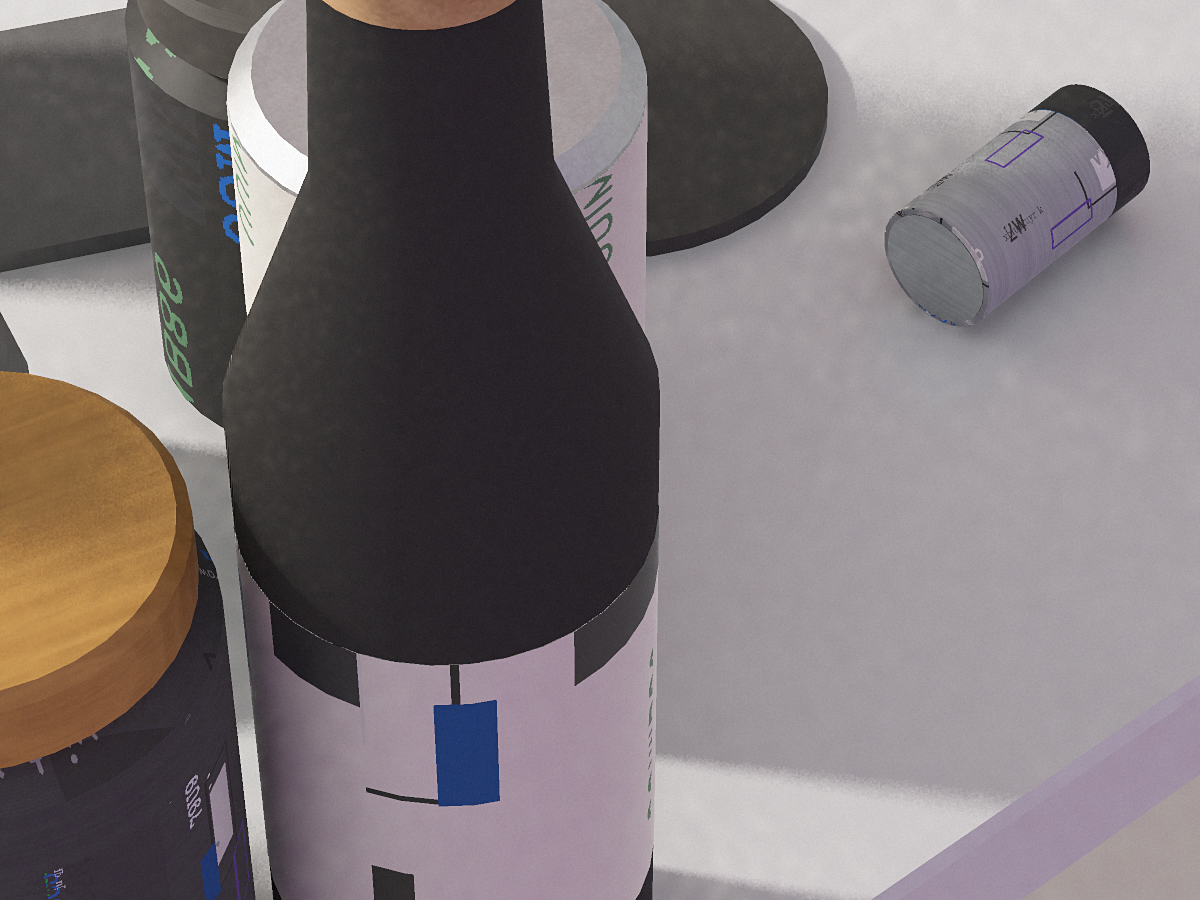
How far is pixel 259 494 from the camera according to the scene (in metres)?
0.503

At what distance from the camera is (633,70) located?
0.588 metres

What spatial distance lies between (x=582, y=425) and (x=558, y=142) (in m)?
0.091

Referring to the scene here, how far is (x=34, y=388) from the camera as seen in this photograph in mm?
523

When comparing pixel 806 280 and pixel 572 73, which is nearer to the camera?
pixel 572 73

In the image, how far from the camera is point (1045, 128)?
0.721 meters

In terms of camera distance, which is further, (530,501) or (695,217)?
(695,217)

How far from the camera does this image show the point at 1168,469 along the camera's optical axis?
0.694 meters

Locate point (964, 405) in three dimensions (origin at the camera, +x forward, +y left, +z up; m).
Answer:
(0.706, -0.069, 0.008)

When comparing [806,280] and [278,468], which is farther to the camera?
[806,280]

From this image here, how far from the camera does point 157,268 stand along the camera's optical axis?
684 millimetres

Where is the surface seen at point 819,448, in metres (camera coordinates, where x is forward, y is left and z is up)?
(0.698, -0.041, 0.000)

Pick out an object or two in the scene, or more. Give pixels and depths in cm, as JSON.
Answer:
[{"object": "battery", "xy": [1017, 205], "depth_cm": 70.9}]

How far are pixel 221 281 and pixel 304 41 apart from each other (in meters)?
0.084

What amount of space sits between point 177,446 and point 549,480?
0.217 meters

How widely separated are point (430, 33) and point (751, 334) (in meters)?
0.275

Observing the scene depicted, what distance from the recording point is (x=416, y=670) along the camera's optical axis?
51.1 centimetres

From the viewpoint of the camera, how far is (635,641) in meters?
0.531
